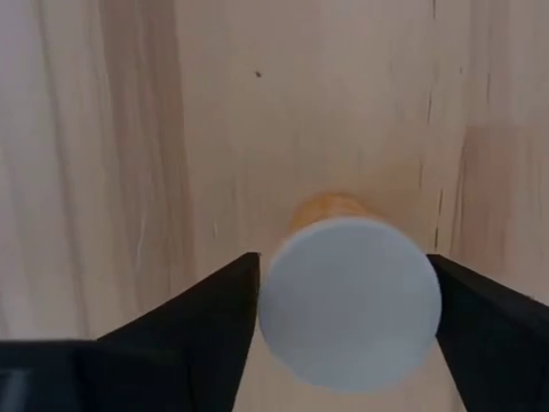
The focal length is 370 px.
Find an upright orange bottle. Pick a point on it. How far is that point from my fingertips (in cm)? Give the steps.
Where the fingertips would meet: at (349, 274), depth ≈ 11.0 cm
Upright orange bottle: at (349, 300), depth ≈ 8.7 cm
Ahead = object depth − fingertip depth = 8.7 − 11.0 = -2.3 cm
Right of the fingertips ≈ -0.2 cm
Down from the fingertips ≈ 0.2 cm
Total distance = √(ahead² + right² + down²) = √((-2.3)² + (-0.2)² + 0.2²) = 2.3 cm
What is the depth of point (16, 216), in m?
0.151
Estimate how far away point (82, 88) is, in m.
0.142
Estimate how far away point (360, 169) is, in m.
0.148
